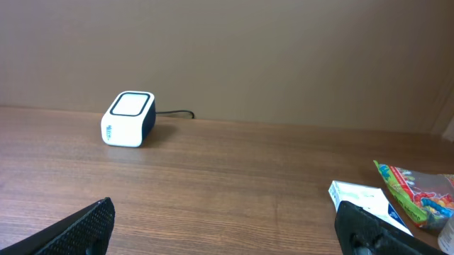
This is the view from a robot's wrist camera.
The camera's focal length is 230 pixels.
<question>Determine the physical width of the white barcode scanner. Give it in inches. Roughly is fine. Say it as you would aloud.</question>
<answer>four inches</answer>
